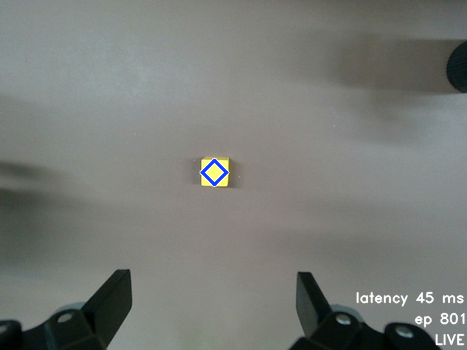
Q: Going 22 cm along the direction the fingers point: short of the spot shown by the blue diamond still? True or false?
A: True.
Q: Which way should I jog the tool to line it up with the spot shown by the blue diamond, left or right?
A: Left.
